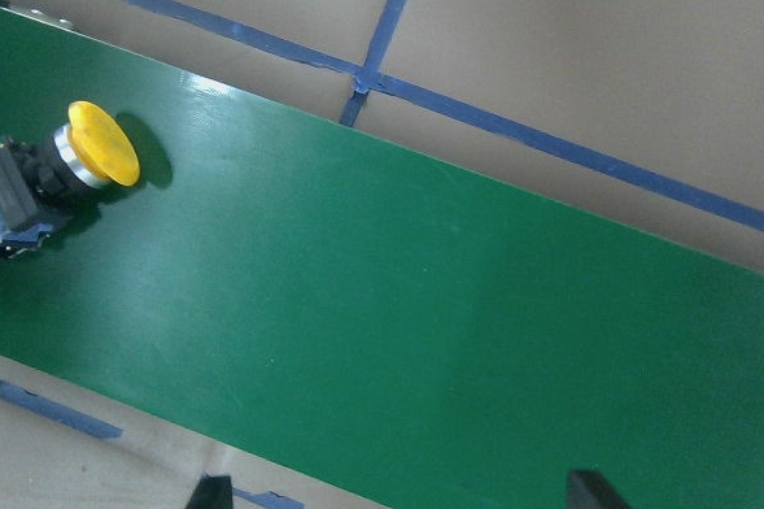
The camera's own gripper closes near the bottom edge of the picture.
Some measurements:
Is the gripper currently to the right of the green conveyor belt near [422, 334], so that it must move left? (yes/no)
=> no
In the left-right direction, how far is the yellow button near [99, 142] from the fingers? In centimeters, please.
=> 11.8 cm to the left
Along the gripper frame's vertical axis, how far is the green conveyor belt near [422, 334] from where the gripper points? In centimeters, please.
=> 2.3 cm up
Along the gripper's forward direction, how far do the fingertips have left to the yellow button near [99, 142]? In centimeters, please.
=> 10.2 cm
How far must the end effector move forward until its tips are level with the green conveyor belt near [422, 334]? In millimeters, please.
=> 102 mm
